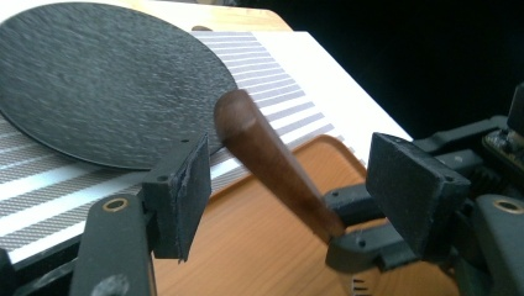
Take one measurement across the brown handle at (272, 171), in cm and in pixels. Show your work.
Real size ≈ 1.3 cm
Opposite edges: (261, 180), (293, 157)
Size in the image = √((293 − 261)² + (180 − 157)²) = 39 px
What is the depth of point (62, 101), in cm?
20.9
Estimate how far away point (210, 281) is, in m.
0.190
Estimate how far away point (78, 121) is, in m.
0.205
